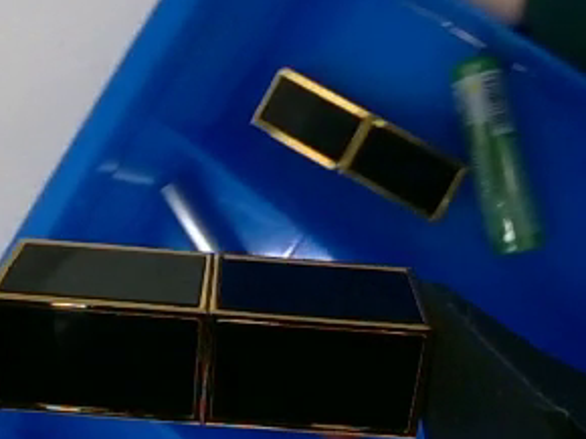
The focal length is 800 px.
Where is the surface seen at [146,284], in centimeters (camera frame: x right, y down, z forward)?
(-2.5, 1.1, 13.2)

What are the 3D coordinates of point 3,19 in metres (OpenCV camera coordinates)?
(-0.126, -0.087, 0.333)

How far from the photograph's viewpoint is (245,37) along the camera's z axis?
276 mm

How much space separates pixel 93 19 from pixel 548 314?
0.695 ft

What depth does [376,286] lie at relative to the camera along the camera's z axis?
13.8cm

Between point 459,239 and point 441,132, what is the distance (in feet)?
0.130

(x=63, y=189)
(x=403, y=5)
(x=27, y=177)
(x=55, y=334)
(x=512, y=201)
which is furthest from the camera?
(x=27, y=177)

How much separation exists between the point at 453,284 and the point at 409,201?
37mm

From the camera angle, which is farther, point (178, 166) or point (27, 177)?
point (27, 177)

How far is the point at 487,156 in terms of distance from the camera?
0.273 metres

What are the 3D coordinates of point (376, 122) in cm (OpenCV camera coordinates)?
(2.9, -3.4, 27.9)

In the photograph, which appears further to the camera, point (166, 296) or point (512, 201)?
point (512, 201)

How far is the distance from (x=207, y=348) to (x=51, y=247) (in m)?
0.037

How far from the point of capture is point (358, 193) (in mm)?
298

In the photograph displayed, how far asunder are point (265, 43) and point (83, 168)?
95mm

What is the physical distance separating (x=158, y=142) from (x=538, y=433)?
0.203 m

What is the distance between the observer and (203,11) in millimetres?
234

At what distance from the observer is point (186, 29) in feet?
0.761

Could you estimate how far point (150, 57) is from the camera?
231 mm

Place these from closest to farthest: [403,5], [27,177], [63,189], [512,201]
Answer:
[63,189] < [512,201] < [403,5] < [27,177]

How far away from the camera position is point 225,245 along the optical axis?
312mm

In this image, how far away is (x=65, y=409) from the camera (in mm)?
134
